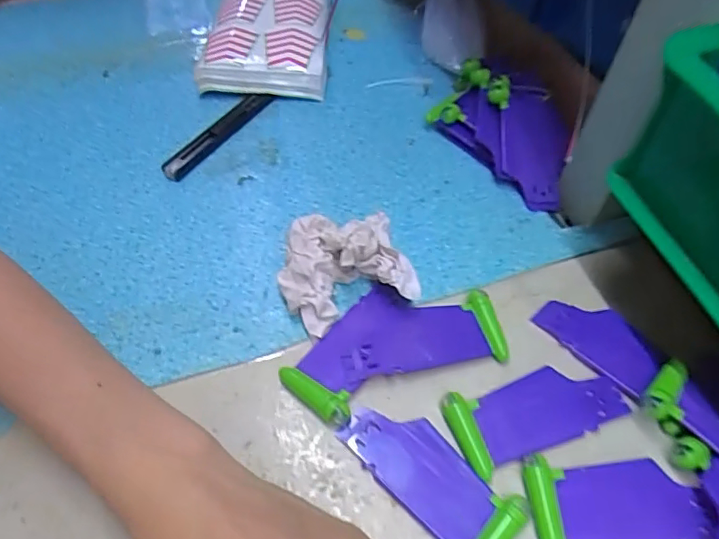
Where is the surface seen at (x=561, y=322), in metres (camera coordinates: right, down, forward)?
(0.115, 0.030, 0.312)

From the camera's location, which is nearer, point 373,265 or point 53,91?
point 373,265

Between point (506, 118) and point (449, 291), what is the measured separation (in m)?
0.136

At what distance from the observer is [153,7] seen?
503 millimetres

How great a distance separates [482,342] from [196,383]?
0.158m

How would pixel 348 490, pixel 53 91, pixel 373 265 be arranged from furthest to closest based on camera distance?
pixel 53 91, pixel 373 265, pixel 348 490

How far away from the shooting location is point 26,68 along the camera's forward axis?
44.1 cm

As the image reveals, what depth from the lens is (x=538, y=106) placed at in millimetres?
382

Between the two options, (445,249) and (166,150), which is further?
(166,150)

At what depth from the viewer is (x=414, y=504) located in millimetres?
253

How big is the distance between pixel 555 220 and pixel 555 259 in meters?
0.035

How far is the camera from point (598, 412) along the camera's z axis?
0.284 meters

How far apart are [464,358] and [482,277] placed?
0.060 m

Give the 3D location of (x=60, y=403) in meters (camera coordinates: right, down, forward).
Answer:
(-0.128, 0.057, 0.227)

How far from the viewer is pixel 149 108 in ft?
1.357

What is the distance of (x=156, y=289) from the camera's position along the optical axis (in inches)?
12.56

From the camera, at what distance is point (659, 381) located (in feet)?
0.908

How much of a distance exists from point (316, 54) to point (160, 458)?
313 millimetres

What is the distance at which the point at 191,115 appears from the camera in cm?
40.7

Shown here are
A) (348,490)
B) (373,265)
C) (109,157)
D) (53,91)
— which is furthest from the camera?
(53,91)

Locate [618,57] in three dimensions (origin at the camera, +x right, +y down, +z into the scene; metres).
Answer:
(0.138, -0.113, 0.292)

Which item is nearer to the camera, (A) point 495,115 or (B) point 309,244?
(B) point 309,244

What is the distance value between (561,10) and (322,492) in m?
0.335
